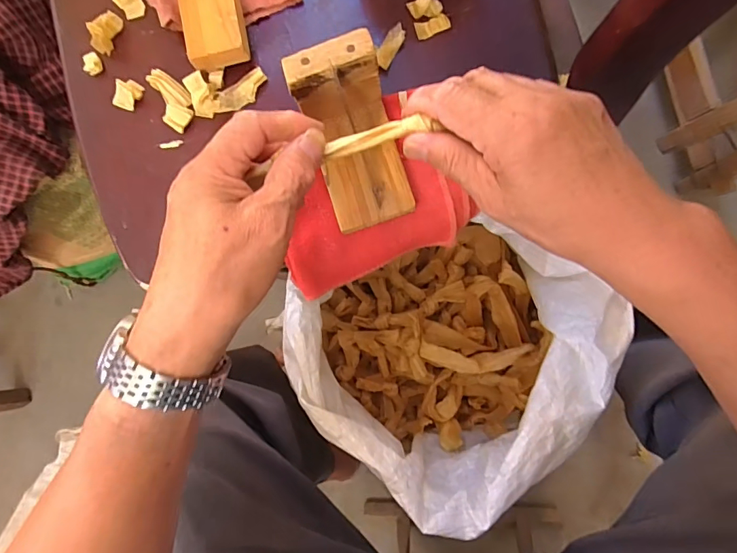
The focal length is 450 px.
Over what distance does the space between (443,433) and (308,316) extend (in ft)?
0.78

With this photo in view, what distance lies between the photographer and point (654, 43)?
0.839ft

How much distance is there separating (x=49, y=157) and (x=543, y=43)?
20.68 inches

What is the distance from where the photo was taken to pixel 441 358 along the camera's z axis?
0.49 metres

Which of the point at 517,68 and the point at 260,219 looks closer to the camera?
the point at 260,219

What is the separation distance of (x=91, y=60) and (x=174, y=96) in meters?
0.09

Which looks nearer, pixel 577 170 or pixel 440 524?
pixel 577 170

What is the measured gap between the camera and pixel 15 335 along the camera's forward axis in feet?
2.99

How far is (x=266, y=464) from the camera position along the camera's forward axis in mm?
397

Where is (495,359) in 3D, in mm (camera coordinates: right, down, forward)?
(135, 88, 479)

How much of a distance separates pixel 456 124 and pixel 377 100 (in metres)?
0.12

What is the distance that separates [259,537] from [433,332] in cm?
26.7

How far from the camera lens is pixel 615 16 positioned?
25.3 centimetres

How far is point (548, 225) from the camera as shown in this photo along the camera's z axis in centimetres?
23.0

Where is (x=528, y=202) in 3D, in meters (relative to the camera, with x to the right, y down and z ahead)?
(0.081, -0.038, 0.229)

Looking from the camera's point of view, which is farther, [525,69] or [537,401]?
[537,401]

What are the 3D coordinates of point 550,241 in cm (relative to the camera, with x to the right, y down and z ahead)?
(9.5, -1.8, 23.6)

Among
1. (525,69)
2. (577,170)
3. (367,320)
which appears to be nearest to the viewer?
(577,170)

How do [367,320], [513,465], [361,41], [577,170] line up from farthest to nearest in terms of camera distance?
[367,320]
[513,465]
[361,41]
[577,170]

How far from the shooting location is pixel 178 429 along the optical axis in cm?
22.7

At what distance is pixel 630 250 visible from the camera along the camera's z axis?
0.21 meters

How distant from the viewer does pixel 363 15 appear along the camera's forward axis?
37.6 cm

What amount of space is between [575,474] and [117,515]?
0.72m
